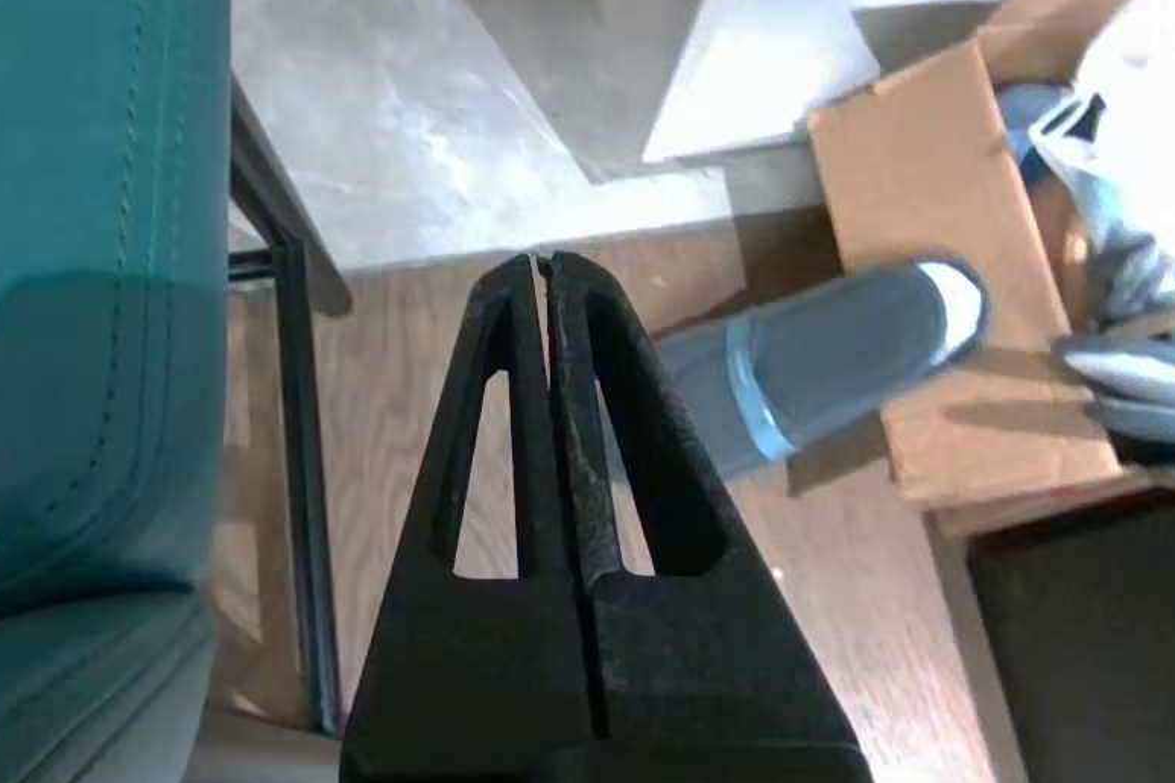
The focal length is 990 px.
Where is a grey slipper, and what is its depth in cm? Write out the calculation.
Pixel: (818, 351)
Edges: (809, 290), (857, 421)
Apparent size = sqrt((857 - 809)^2 + (421 - 290)^2) = 140 px
Actual size ≈ 9.0 cm
Depth = focal length * actual size / apparent size = 990 * 9.0 / 140 = 63.6 cm
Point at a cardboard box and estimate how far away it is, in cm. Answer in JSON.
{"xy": [935, 169], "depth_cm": 63.3}
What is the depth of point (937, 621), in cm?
70.2
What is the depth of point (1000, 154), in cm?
60.2
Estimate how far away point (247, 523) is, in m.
0.75
